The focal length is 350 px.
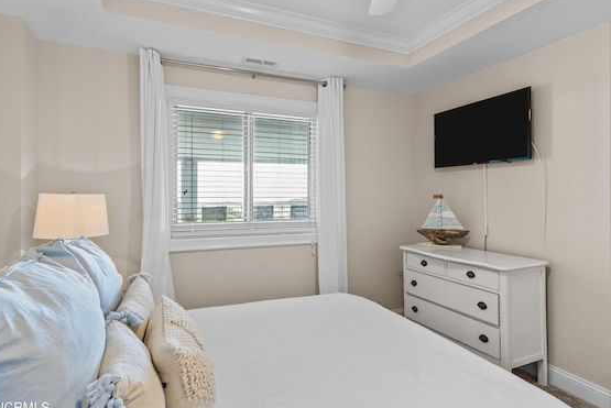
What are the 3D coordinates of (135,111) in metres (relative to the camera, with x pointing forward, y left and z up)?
(2.77, 1.35, 0.74)

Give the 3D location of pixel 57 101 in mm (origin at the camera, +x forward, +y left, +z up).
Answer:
(2551, 1824, 755)

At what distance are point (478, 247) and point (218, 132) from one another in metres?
2.53

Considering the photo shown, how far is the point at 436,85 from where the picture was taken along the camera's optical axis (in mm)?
3548

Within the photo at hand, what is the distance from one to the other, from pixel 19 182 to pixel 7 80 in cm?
64

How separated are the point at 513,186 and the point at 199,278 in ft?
8.81

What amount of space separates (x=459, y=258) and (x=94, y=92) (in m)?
3.05

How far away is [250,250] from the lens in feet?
10.3

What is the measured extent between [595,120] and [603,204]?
1.81 feet

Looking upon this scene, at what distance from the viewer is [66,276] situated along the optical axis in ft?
3.38

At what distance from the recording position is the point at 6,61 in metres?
2.19

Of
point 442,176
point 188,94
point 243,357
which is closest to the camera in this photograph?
point 243,357

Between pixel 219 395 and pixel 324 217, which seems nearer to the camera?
pixel 219 395

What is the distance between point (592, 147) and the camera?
2.33 meters

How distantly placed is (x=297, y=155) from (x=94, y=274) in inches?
89.8

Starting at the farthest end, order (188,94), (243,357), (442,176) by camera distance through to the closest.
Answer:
(442,176) > (188,94) > (243,357)

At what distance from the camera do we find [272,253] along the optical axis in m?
3.23

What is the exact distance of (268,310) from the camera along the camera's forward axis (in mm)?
2251

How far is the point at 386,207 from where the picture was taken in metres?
3.75

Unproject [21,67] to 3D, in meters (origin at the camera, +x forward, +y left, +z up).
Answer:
(2.22, 1.83, 0.88)

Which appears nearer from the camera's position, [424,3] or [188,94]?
[424,3]

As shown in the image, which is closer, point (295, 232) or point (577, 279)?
point (577, 279)

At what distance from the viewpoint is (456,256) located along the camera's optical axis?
277cm
